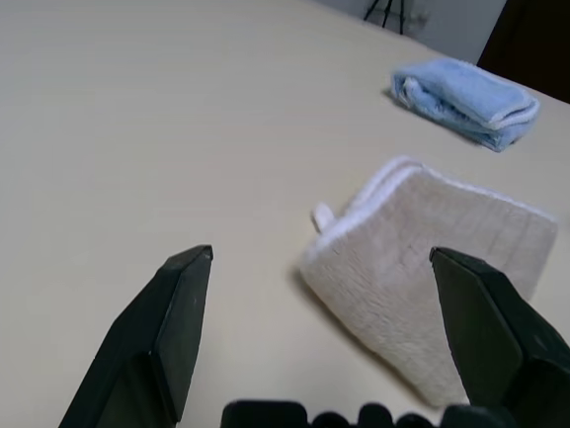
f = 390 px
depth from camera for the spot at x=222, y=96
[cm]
43.8 centimeters.
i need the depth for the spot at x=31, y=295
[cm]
21.2 centimeters.
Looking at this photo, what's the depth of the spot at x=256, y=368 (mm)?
198 millimeters.
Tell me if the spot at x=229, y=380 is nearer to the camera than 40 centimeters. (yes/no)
Yes.
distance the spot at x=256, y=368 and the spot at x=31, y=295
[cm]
13.2 centimeters.
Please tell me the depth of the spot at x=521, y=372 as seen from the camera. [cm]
7.2 centimeters.
